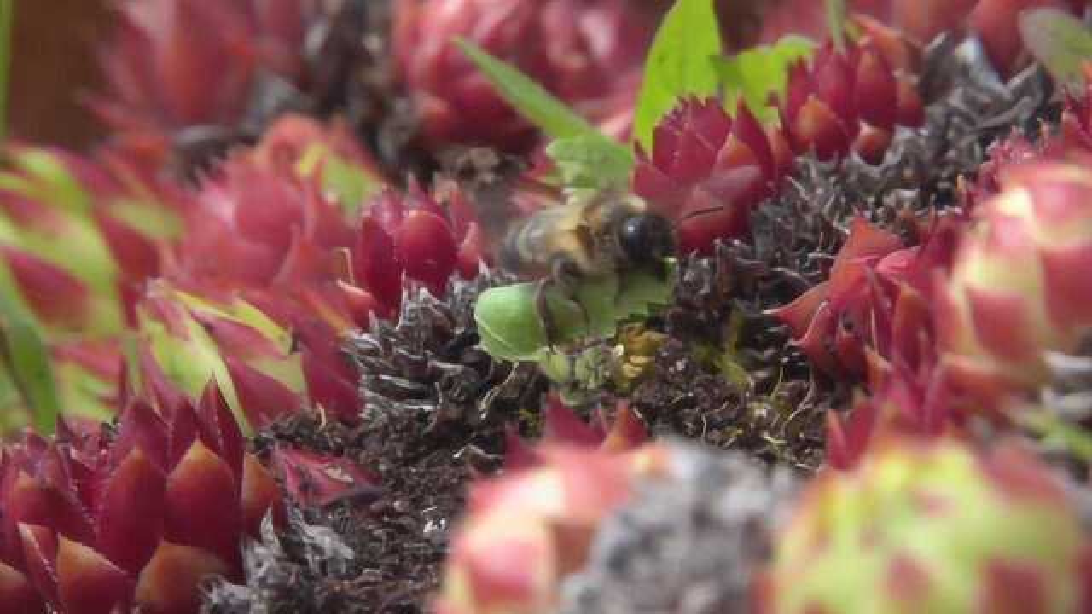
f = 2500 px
Input: Please give distance of point [157, 323] from the bee located at [586, 244].
Output: 42 mm
Input: From where this photo was taken, how far away is the green leaf piece located at [569, 314]?
Output: 176 mm
Input: Has the red-tipped succulent located at [862, 306] got more than 70 mm of space between it and the camera?
Output: yes
Input: camera to the bee located at [586, 244] distance pls
Output: 175 mm
Input: please estimate depth for the red succulent leaf located at [203, 505]
Output: 169 mm
Input: How much distance separates the camera from the succulent rosette located at [710, 171]?
Output: 182 mm
